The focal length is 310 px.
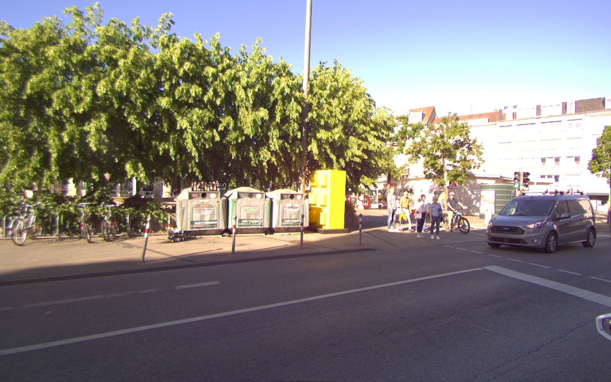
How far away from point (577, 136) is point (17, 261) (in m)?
73.5

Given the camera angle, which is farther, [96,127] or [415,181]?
[415,181]

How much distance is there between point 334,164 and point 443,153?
1324 centimetres

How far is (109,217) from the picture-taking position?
986 cm

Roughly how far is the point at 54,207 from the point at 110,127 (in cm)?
313

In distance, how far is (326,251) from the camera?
8.99 m

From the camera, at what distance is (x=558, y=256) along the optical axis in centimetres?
903

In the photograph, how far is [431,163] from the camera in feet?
79.1

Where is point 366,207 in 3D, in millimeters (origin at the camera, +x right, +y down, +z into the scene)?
(7520, 1776, 39938)

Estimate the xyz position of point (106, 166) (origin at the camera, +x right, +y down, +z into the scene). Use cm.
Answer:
(-661, -83, 1028)

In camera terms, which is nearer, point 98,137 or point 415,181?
point 98,137

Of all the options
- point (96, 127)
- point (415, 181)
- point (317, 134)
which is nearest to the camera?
point (96, 127)

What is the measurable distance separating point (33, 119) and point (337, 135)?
9986 millimetres

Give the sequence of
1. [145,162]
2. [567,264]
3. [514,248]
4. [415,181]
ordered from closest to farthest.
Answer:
[567,264] → [514,248] → [145,162] → [415,181]

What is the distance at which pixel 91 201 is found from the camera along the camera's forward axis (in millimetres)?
10590

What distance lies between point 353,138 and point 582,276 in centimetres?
924

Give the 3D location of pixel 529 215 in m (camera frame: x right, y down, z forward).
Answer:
(7.15, 0.69, 10.10)

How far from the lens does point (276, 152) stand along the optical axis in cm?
1184

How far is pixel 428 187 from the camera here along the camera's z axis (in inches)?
1263

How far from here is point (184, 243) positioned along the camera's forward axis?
963cm

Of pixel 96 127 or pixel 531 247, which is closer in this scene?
pixel 96 127

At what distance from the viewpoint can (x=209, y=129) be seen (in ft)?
36.8

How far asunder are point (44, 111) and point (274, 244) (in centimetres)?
778
